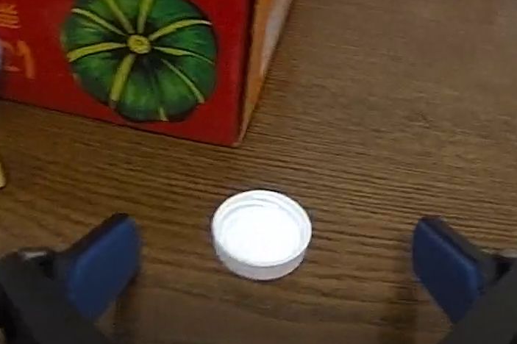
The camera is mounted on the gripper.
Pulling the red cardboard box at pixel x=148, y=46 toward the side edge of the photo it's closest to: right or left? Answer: Left.
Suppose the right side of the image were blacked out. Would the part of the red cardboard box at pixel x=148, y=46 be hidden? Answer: No.
